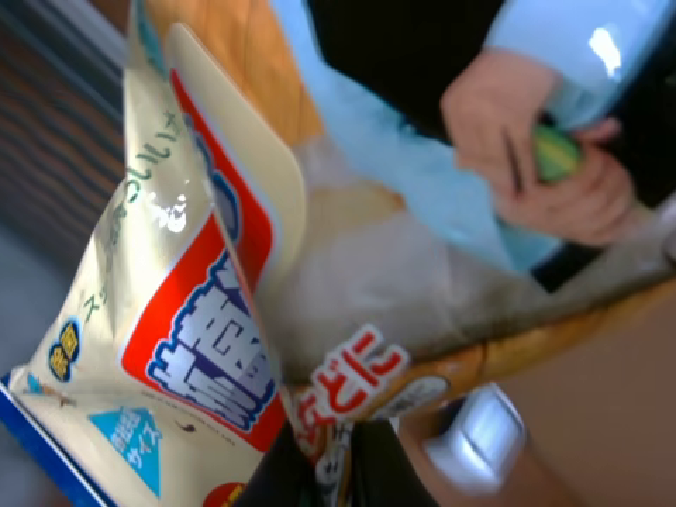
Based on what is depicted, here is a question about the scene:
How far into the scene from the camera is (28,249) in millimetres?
406

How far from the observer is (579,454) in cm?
66.6

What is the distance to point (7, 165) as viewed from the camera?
0.343m

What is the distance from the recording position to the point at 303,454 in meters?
0.068

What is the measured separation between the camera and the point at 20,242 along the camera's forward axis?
40.3cm

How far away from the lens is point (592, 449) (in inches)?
25.57

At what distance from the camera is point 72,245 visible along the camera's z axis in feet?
1.258

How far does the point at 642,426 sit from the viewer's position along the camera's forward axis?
23.09 inches
